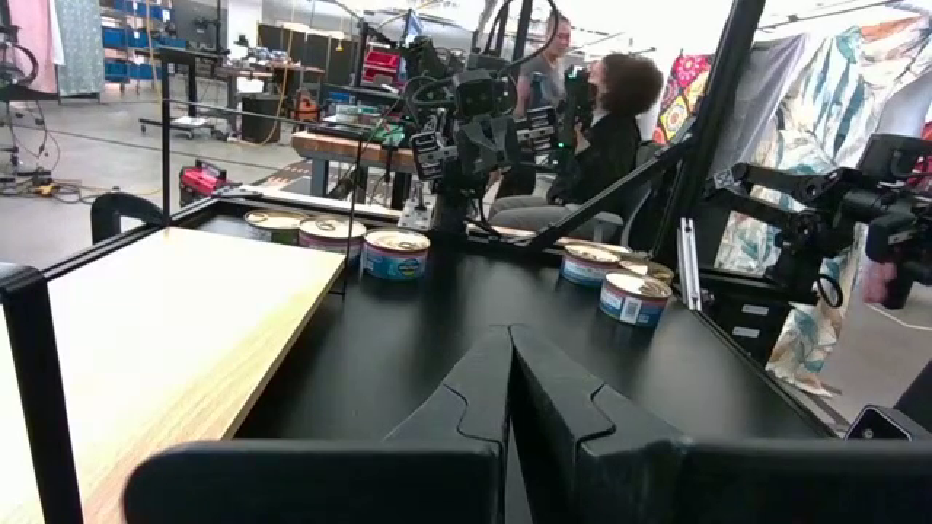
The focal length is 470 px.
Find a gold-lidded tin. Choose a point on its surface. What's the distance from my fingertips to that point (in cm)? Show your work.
Where the fingertips would meet: pixel (512, 349), depth ~ 11.0 cm
Gold-lidded tin: pixel (273, 223), depth ~ 62.1 cm
Ahead = object depth - fingertip depth = 62.1 - 11.0 = 51.1 cm
Right of the fingertips ~ -26.8 cm
Down from the fingertips ~ -7.6 cm
Distance = sqrt(ahead**2 + right**2 + down**2) = sqrt(51.1**2 + (-26.8)**2 + (-7.6)**2) = 58.2 cm
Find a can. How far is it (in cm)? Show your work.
Pixel: (635, 293)
Edge pixels: (601, 290), (665, 306)
Apparent span = sqrt((665 - 601)**2 + (306 - 290)**2) = 66 px
True span ~ 7.9 cm
Depth = focal length * true span / apparent span = 470 * 7.9 / 66 = 56.3 cm
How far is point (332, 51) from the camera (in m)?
3.865
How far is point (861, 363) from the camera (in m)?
2.700
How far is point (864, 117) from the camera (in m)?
2.230
